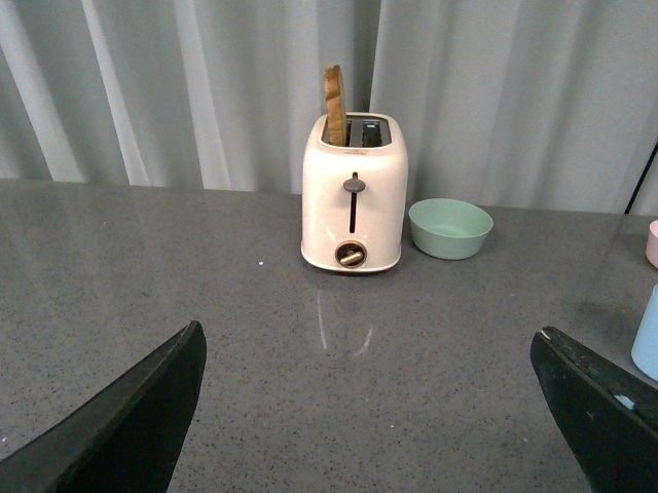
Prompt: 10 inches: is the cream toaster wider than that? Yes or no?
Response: no

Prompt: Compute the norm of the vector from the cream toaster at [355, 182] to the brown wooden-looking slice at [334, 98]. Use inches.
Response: 5.0 inches

